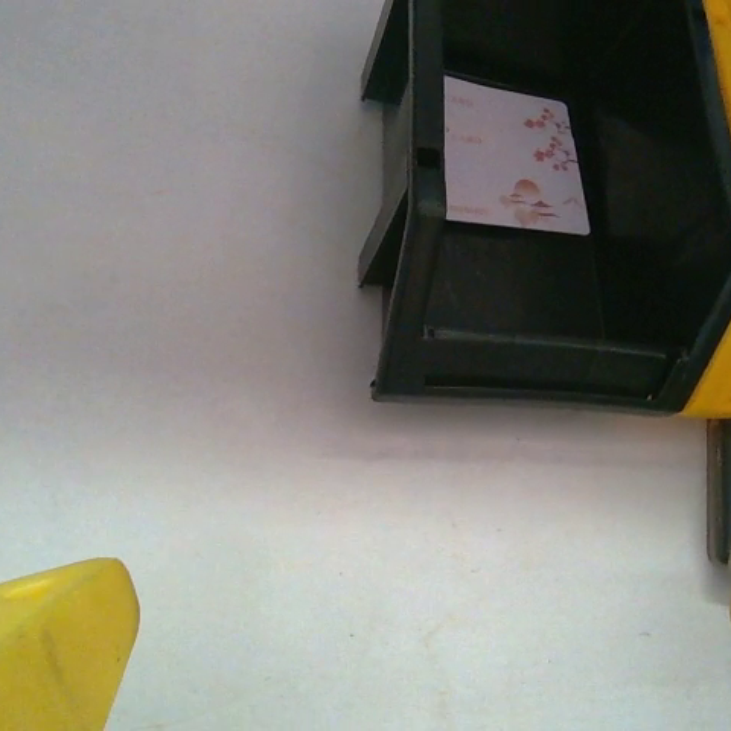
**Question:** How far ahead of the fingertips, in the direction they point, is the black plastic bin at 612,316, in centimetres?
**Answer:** 17 centimetres.

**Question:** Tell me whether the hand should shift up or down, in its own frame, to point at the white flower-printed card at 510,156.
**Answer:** Up.

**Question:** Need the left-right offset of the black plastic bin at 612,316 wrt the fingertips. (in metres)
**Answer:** 0.08 metres right.

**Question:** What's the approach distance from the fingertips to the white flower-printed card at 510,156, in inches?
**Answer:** 8 inches.

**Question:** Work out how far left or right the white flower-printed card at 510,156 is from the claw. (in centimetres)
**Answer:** 4 centimetres right.

